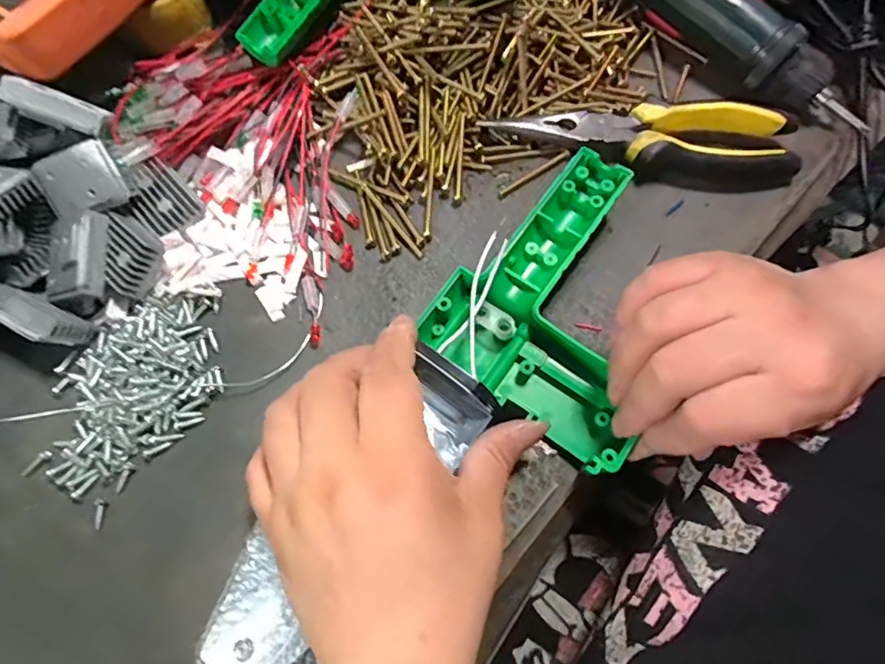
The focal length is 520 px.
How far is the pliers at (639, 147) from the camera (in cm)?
31.8
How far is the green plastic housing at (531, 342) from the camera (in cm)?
27.4
